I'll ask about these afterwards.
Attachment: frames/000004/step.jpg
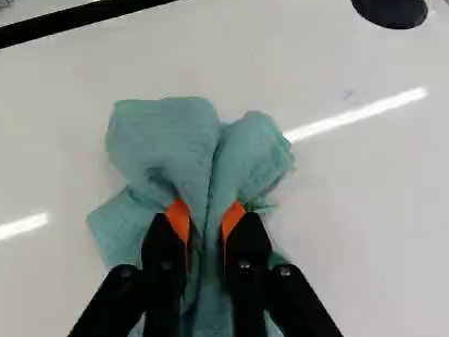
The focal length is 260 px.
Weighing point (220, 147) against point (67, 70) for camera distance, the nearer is point (220, 147).
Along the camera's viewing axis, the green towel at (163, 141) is 14.6 cm out.
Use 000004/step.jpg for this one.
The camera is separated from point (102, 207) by 18.4 cm.
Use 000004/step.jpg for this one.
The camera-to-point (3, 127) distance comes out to 23.0 cm.
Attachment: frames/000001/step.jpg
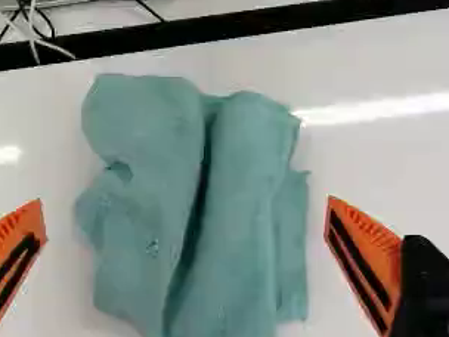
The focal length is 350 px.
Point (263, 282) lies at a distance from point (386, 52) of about 24.9 cm.
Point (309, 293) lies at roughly 29.6 cm from the camera.
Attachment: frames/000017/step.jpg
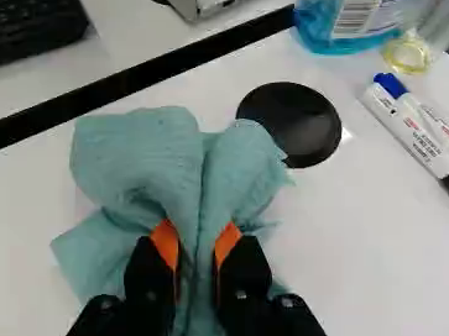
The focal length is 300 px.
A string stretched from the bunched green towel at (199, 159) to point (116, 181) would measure 4.5 cm.
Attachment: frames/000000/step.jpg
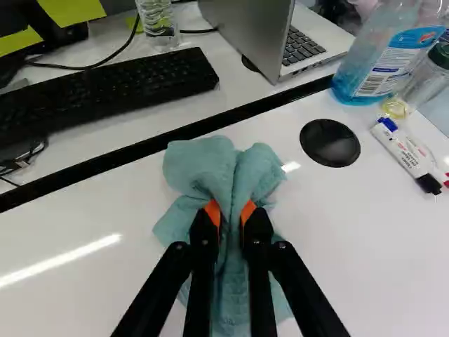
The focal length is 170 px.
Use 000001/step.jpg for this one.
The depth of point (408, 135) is 33.6 cm.
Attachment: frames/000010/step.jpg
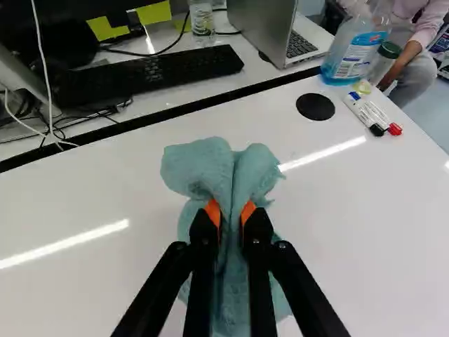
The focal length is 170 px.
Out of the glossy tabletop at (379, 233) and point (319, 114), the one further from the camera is point (319, 114).
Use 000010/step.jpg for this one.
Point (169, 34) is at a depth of 53.4 cm.
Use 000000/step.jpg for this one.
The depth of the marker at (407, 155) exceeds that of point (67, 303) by 5.6 cm.
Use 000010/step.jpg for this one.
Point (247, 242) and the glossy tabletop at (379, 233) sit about 28.4 cm from each other.
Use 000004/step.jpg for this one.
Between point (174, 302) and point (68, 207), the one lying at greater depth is point (68, 207).
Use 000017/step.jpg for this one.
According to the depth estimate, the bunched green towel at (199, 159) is 14.5 cm from the camera.
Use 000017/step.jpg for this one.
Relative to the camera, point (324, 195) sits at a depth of 23.4 cm.
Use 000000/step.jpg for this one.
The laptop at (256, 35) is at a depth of 27.4 cm.
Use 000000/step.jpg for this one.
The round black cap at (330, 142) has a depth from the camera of 25.5 cm.
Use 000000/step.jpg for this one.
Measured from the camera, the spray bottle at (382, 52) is 20.9 cm away.
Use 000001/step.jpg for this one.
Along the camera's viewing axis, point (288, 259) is 29.0 cm out.
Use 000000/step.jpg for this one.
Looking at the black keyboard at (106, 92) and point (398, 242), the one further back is the black keyboard at (106, 92).
